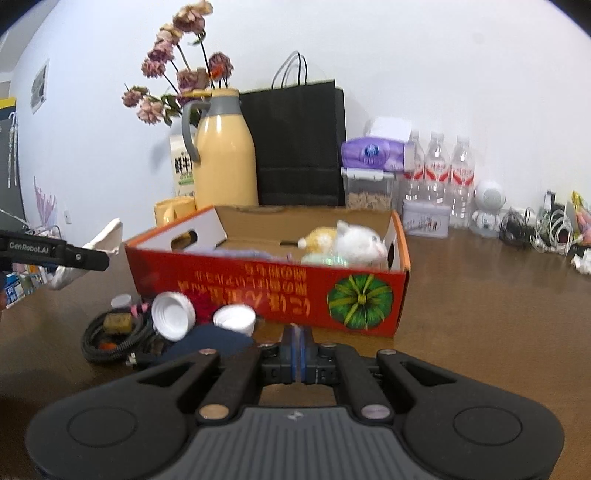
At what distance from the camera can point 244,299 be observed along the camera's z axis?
0.890ft

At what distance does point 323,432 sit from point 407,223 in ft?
1.799

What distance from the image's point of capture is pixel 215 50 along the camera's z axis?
2.024 ft

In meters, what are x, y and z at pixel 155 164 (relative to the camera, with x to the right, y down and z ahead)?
(-0.515, -0.376, 0.860)

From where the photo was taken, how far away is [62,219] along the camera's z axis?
1267mm

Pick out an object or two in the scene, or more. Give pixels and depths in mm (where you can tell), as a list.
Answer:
- black cable coil (111,336)
- small white robot toy (487,207): 519 mm
- box (273,292): 256 mm
- white wad (107,233): 219 mm
- tissue pack (373,153): 497 mm

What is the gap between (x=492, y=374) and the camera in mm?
181

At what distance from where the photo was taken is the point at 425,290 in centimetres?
32.4

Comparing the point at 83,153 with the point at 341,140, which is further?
the point at 83,153

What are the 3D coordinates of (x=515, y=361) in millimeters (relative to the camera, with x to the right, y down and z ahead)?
(210, 91, 188)

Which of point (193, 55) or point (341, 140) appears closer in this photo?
point (341, 140)

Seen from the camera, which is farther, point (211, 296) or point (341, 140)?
point (341, 140)

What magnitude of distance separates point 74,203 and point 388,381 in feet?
5.657

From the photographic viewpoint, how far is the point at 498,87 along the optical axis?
42.4 cm

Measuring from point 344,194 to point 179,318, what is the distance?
1.566ft

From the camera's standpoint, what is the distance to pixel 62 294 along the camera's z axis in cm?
33.1

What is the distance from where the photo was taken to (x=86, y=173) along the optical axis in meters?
1.028

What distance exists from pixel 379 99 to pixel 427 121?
0.425ft
